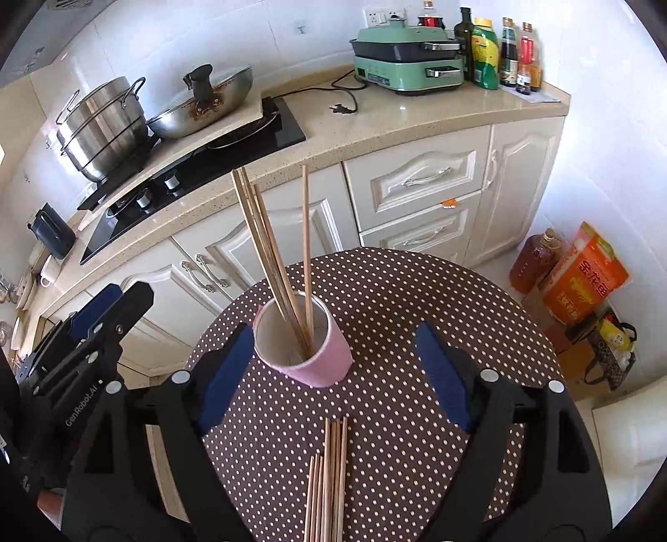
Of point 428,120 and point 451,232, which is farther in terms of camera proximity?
point 451,232

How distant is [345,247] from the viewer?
0.68m

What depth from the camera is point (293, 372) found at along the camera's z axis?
213 millimetres

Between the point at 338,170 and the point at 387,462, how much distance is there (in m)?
0.49

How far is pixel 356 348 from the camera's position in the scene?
311mm

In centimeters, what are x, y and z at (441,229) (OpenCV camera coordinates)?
(32.3, -8.2, 73.7)

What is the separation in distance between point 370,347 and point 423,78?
0.60 metres

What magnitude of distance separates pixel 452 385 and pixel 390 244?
66.2 centimetres

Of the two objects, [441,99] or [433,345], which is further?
[441,99]

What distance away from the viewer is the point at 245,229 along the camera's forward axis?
0.54 m

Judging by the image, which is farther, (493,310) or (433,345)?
(493,310)

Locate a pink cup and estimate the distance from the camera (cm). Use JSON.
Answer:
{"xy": [321, 359], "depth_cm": 21.6}

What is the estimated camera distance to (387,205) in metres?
0.60

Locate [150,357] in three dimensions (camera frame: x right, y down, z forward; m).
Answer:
(-0.810, 0.439, 0.847)

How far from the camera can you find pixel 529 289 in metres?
0.88

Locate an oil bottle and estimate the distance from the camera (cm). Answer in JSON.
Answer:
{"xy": [538, 259], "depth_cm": 77.6}

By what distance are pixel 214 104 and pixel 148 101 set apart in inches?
20.57

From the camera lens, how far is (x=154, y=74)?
0.57 metres

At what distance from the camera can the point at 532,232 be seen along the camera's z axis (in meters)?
0.90

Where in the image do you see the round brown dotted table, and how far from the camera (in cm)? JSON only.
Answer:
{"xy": [417, 300], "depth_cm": 32.9}
